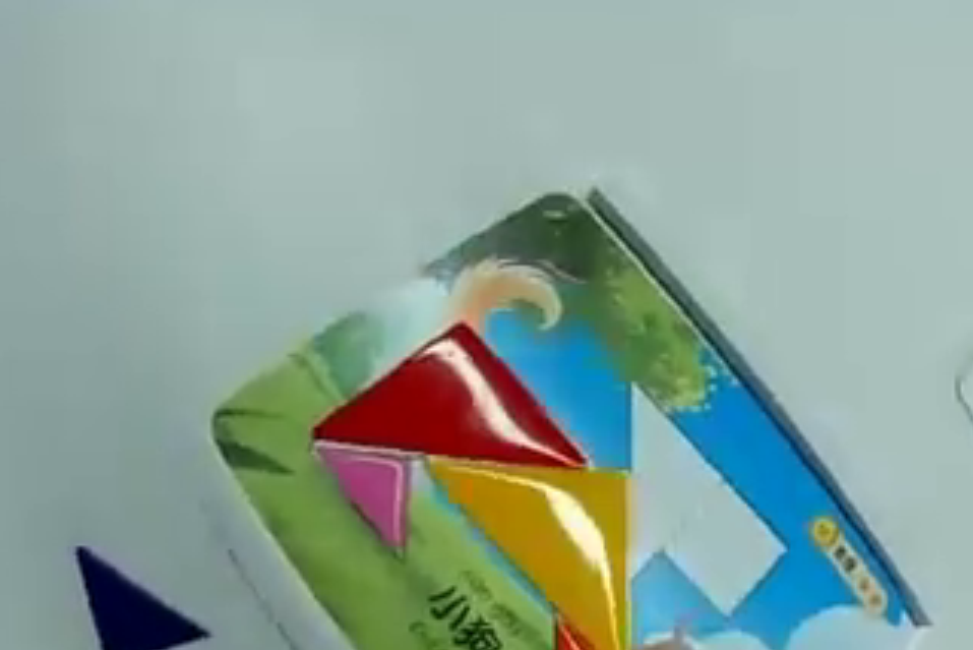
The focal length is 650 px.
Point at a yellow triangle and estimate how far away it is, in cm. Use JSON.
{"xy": [556, 520], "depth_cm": 19.1}
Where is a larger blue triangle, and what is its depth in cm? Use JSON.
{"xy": [135, 627], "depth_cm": 17.7}
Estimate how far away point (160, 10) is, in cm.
24.4
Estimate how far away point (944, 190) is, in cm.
31.2
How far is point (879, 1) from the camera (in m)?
0.366
